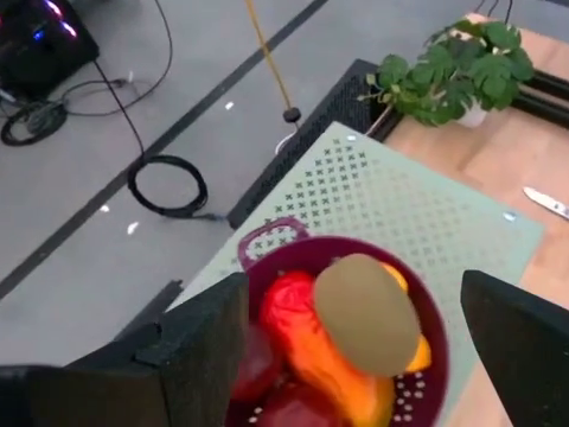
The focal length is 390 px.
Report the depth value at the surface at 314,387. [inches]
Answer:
9.0 inches
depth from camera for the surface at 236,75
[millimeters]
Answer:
1968 millimeters
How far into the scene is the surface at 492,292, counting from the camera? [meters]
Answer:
0.085 meters
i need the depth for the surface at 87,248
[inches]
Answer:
63.2 inches
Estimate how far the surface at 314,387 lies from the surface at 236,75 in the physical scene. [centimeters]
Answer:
193.3 centimeters
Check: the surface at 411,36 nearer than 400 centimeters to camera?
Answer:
yes
